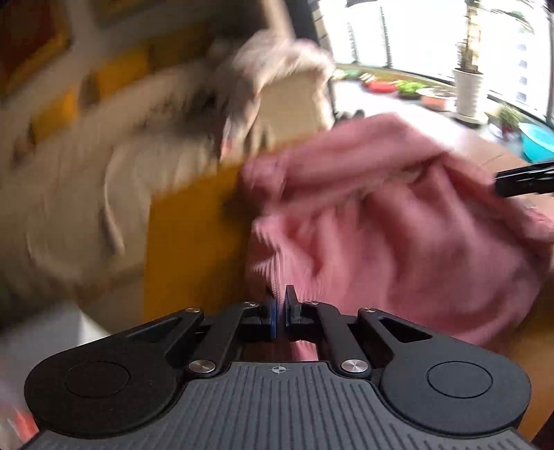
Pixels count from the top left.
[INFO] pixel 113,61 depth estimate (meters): 1.052
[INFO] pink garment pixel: 398,242
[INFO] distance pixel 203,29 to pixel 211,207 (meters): 1.374
